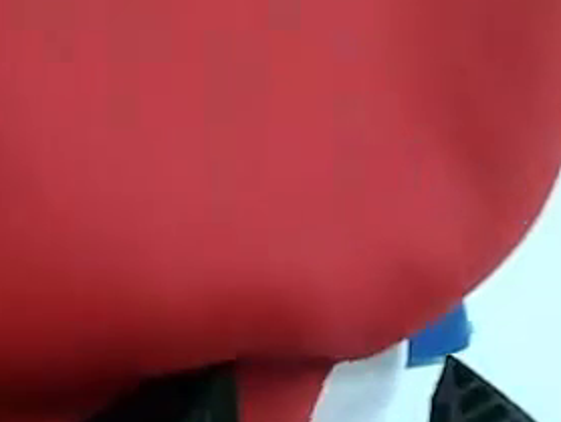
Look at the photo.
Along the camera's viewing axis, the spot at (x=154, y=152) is 4.9 in out.
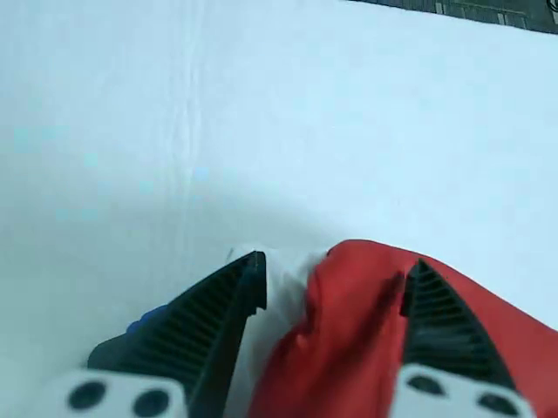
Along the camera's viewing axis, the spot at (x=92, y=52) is 8.4 in out.
